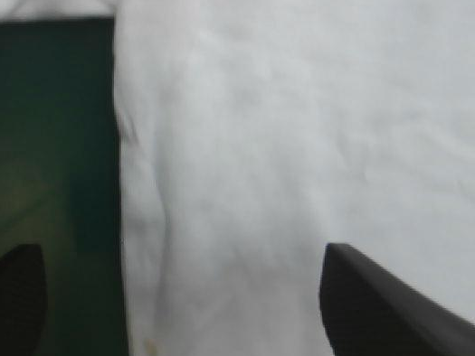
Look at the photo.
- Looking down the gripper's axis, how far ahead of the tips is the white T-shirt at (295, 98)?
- 43mm or so.
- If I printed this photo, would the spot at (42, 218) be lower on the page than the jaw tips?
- No.
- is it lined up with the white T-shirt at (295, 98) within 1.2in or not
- no
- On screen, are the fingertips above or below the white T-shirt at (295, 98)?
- The fingertips appear below the white T-shirt at (295, 98) in the frame.
